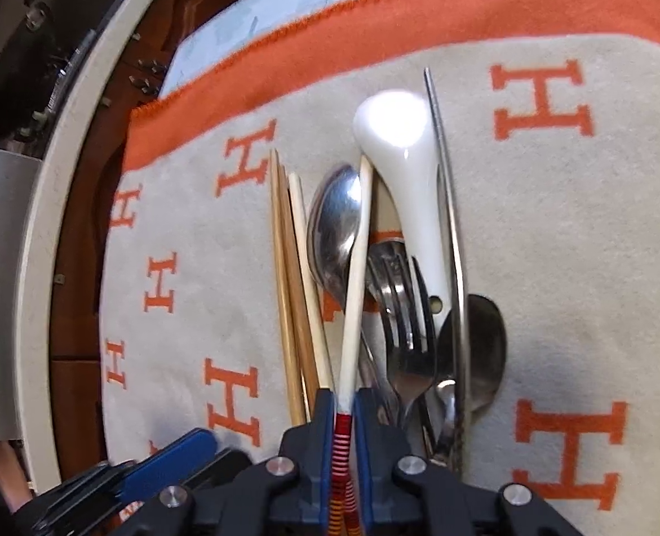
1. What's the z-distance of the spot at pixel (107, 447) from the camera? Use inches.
That's 10.4 inches.
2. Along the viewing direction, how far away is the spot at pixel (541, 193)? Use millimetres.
I'd estimate 112 millimetres.
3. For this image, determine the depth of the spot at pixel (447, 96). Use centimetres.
14.0 centimetres.
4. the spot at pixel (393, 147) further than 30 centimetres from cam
no
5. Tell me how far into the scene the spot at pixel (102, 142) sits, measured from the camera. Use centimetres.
It's about 34.1 centimetres away.
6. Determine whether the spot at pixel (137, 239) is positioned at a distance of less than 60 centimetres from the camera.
yes
